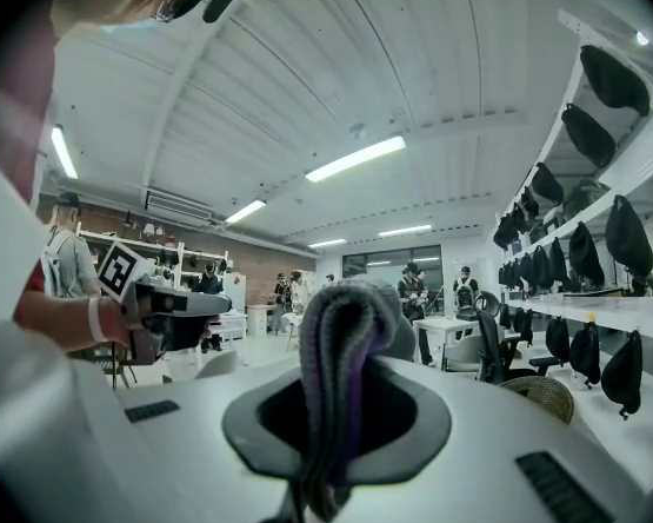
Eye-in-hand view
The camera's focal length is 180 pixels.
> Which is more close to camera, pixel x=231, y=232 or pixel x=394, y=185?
pixel x=394, y=185
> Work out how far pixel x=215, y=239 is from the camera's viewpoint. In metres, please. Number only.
4.12
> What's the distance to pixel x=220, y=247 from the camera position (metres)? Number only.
4.20
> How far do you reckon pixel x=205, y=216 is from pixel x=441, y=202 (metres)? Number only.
4.85
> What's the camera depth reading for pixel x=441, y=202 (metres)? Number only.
3.01
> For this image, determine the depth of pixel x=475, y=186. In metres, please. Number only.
2.33
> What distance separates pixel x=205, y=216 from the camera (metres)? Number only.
3.36
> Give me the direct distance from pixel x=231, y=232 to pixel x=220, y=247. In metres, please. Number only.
0.47
